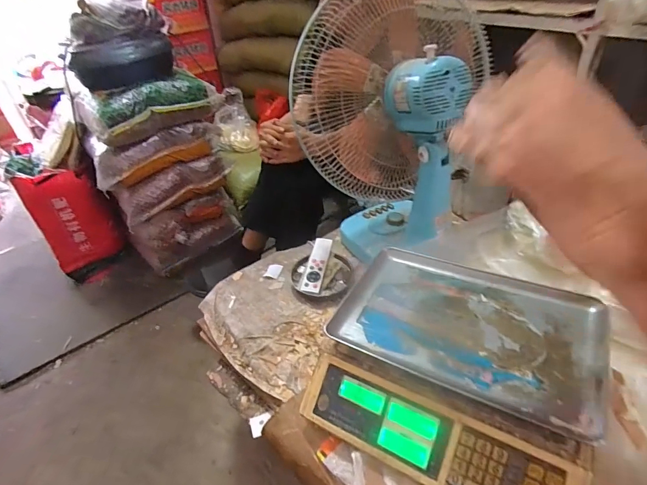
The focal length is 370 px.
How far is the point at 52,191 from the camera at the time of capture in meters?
1.332

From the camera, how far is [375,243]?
0.822 meters

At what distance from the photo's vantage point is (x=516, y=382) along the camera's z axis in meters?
0.455

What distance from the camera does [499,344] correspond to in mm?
502

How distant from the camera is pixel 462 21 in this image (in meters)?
0.730

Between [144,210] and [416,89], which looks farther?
[144,210]

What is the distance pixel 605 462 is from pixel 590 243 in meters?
0.418

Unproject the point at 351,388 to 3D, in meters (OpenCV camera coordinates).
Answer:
(0.039, 0.206, 0.511)

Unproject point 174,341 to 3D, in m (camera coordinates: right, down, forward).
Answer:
(-0.517, 0.343, 1.232)

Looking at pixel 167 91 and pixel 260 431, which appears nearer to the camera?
pixel 260 431

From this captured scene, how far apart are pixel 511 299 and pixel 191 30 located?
201.0cm

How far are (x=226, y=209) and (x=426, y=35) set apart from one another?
3.553 ft

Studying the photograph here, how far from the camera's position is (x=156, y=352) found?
1186 millimetres

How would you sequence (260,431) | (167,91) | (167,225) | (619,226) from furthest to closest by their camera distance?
(167,225) → (167,91) → (260,431) → (619,226)

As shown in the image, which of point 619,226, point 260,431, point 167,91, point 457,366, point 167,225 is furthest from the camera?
point 167,225

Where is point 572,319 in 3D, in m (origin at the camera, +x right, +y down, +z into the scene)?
(0.344, 0.107, 0.525)

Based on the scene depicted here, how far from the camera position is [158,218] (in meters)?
1.355

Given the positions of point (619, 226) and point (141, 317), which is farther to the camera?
point (141, 317)

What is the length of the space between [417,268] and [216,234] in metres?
1.135

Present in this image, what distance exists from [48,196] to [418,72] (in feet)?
4.540

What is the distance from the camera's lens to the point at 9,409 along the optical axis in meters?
1.096

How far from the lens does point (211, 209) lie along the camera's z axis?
1.519 m

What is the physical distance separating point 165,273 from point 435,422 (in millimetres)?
1267
